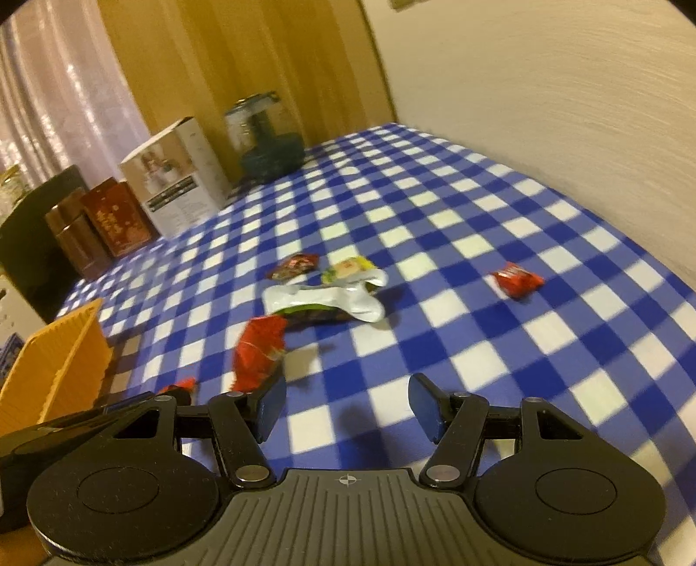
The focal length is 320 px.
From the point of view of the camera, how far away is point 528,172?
332 mm

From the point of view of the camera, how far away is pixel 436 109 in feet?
1.552

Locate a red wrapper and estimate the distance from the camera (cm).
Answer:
[515, 280], 20.1 cm

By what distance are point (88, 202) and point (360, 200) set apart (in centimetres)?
55.4

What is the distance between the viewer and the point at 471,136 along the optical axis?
1.365 feet

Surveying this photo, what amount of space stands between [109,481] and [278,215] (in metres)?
0.436

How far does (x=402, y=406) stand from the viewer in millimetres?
183

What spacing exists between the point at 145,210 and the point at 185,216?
85 mm

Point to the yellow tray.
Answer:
[57,366]

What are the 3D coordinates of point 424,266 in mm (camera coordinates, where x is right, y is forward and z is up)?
(66, 269, 29)

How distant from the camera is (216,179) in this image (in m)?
0.562

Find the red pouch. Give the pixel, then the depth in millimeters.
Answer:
[259, 351], 199 millimeters

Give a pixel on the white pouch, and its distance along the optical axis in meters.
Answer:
(322,301), 0.239 meters

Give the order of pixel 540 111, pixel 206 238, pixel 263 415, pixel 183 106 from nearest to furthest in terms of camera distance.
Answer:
pixel 263 415 → pixel 540 111 → pixel 206 238 → pixel 183 106

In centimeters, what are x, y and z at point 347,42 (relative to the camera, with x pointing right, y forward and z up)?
(0.2, 52.2, 54.2)

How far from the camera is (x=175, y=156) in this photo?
46.0cm

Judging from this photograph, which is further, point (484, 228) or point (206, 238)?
point (206, 238)

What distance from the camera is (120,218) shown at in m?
0.528

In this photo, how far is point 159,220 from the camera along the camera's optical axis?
1.730ft

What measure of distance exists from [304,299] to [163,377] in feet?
0.532

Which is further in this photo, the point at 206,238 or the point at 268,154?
the point at 268,154
